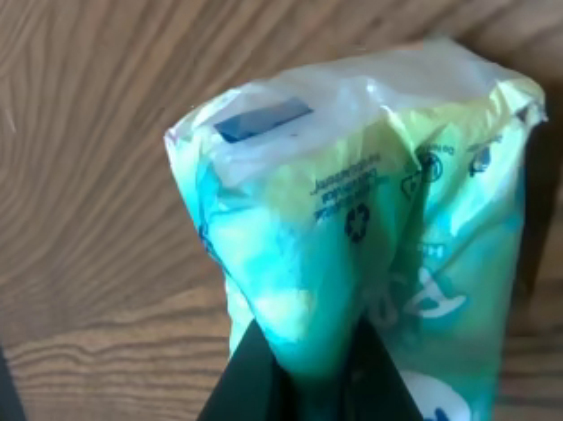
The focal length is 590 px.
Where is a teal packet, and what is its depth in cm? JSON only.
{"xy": [346, 162], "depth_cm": 7.3}
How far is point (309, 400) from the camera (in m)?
0.076
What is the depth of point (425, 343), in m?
0.095
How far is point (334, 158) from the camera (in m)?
0.072
